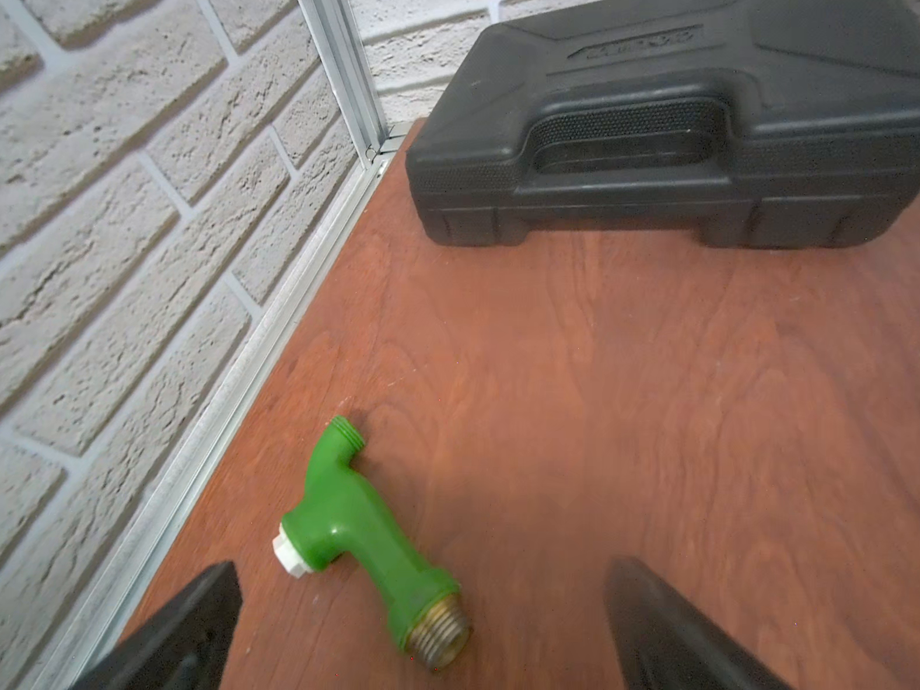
which way to nudge the arm for the green hose fitting at pixel x=359, y=535, left or right
=> left
Please estimate how far the green hose fitting at pixel x=359, y=535 lies ahead of the gripper tips along its pointing axis.
=> 5.0 cm
